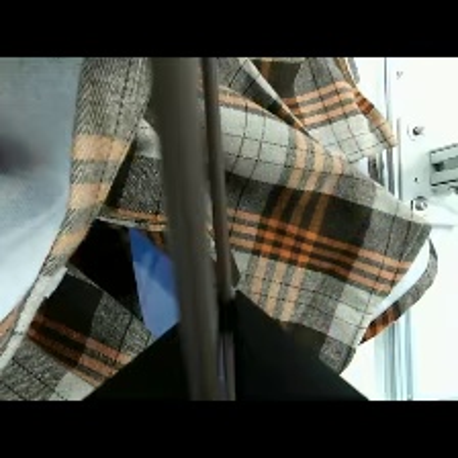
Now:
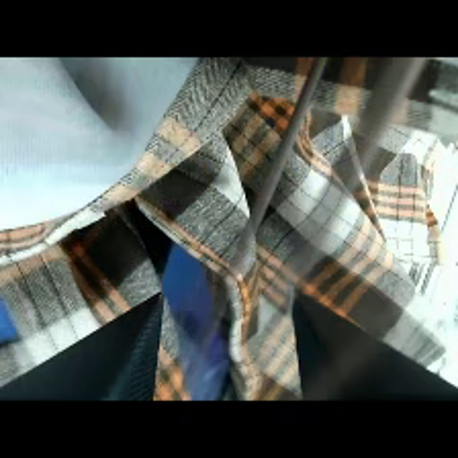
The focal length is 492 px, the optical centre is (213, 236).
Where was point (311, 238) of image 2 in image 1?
[251, 174]
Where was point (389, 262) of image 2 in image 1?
[338, 167]
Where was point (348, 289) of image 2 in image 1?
[309, 209]
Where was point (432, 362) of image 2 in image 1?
[422, 245]
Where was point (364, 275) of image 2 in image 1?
[319, 188]
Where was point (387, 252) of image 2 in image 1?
[333, 158]
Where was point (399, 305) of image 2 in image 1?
[365, 205]
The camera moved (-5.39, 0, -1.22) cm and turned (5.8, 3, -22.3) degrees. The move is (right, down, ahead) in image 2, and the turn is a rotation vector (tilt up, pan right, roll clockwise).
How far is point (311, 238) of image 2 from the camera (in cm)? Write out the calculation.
In image 1: (251, 174)
Lens distortion: small
Corrected for the turn = (251, 174) rotated by (-5.8, -3, 22.3) degrees = (237, 237)
Shift in x = 237 - 311 = -74 px
Pixels from centre = 237 - 213 = 24 px
Depth = (focal length · move right - pixels from centre · move ahead) / shift = (492 · (-5.39) - 24 · (-1.22)) / (-74) = (-2651.88 - (-29.28)) / (-74) = -2622.6 / (-74) = 35.4 cm
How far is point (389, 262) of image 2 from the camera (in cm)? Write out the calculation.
In image 1: (338, 167)
Lens distortion: small
Corrected for the turn = (338, 167) rotated by (-5.8, -3, 22.3) degrees = (318, 263)
Shift in x = 318 - 389 = -71 px
Pixels from centre = 318 - 213 = 105 px
Depth = (focal length · move right - pixels from centre · move ahead) / shift = (492 · (-5.39) - 105 · (-1.22)) / (-71) = (-2651.88 - (-128.1)) / (-71) = -2523.78 / (-71) = 35.5 cm
